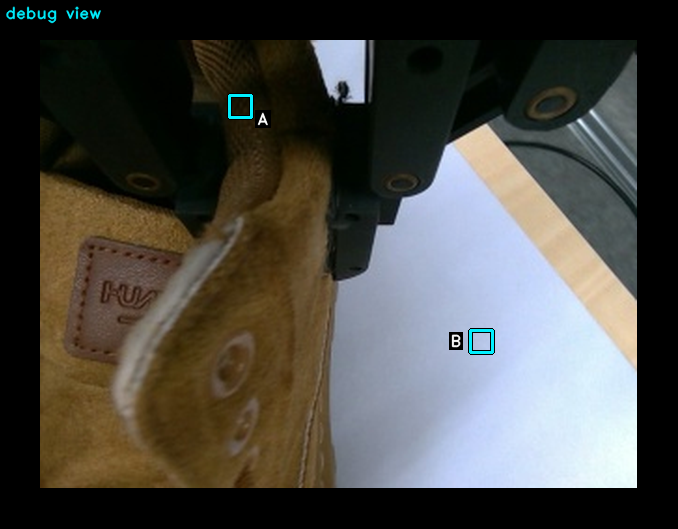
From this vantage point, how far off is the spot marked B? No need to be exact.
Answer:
That's 0.20 m.
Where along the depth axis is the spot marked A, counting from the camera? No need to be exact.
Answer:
Close to 0.07 m.
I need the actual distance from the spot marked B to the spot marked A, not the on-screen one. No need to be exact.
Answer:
0.17 m
